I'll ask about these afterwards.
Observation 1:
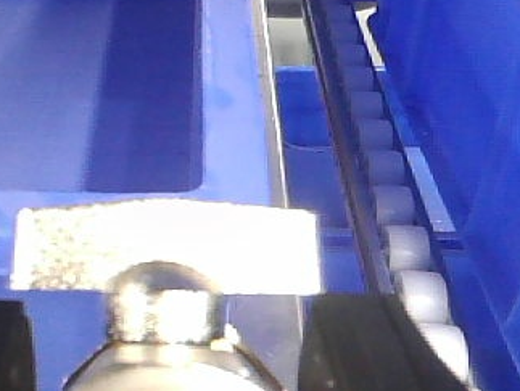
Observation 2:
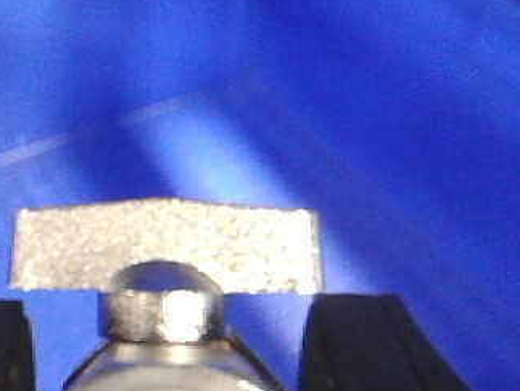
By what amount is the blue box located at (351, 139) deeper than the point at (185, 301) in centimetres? ~37.5 cm
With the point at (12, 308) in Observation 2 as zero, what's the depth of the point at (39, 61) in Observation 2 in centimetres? ~37.6 cm
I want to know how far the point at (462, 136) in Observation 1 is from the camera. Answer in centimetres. ~45.6 cm
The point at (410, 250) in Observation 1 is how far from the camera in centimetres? ~45.8 cm
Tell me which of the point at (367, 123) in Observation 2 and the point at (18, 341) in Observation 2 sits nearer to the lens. the point at (18, 341) in Observation 2
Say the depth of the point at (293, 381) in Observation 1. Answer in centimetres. ~25.3 cm
